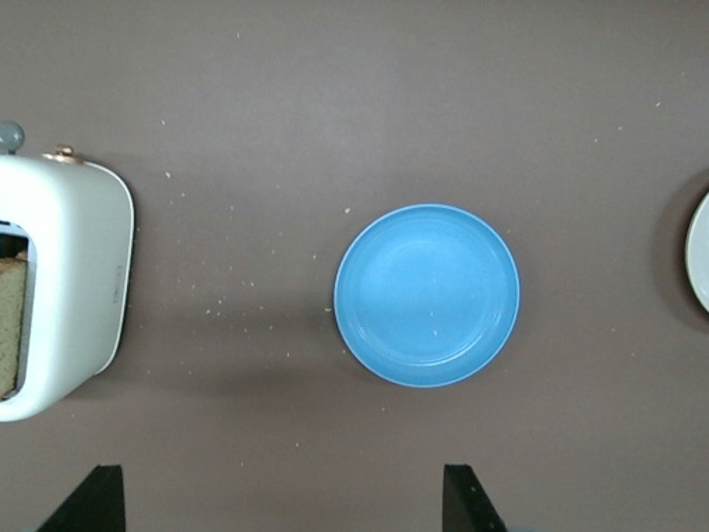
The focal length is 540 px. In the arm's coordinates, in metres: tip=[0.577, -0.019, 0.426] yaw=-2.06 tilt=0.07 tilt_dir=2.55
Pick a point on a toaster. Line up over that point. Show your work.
Toaster: at (80, 279)
Spot straight below the gripper: (313, 264)
Gap right in the picture ≈ -0.197 m
Gap up in the picture ≈ 0.010 m, ignoring height (the point only appears below the landing spot because of the viewpoint)
Picture right, in the arm's axes = (cos(yaw), sin(yaw)) = (cos(-2.06), sin(-2.06)) = (-0.470, -0.883)
Picture up, in the arm's axes = (-sin(yaw), cos(yaw)) = (0.883, -0.470)
Move = gap right * picture right + gap up * picture up = -0.197 * (-0.470, -0.883) + 0.010 * (0.883, -0.470) = (0.101, 0.169) m
Goal = tip + move = (0.577, -0.019) + (0.101, 0.169) = (0.678, 0.150) m
Length of the move = sqrt(0.101^2 + 0.169^2) = 0.197 m
Lined up before the move (within 0.02 m)? 0.197 >= 0.02, so no
